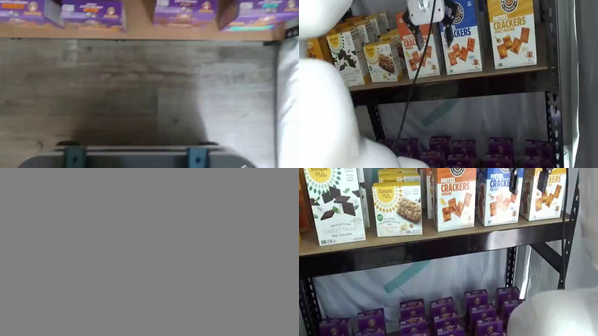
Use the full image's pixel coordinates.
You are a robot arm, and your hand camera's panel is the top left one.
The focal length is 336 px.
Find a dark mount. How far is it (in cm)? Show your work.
Position in the image: (131, 160)
Edge pixels: (28, 158), (246, 158)
Span in pixels = 246 - 28 = 218 px
True span ~ 43.4 cm
Depth = focal length * true span / span in pixels = 336 * 43.4 / 218 = 66.9 cm
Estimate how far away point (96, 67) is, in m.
1.028
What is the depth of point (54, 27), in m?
0.939
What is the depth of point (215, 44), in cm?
102.1
